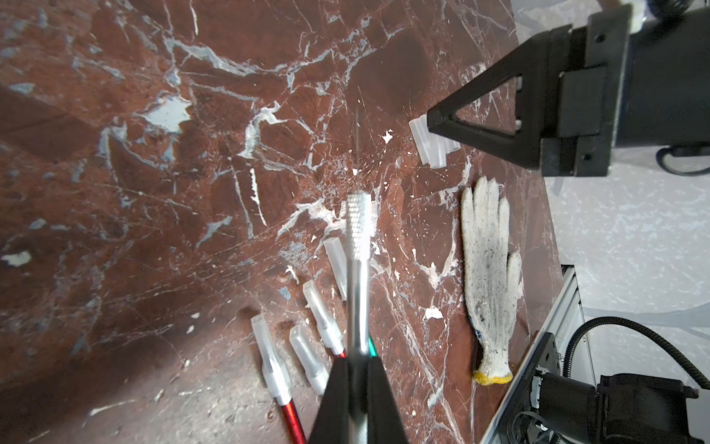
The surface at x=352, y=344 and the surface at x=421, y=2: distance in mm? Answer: 331 millimeters
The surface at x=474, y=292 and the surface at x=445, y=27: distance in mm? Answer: 287 millimeters
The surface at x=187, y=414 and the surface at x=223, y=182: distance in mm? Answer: 107 millimeters
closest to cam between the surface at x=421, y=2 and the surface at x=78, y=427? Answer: the surface at x=78, y=427
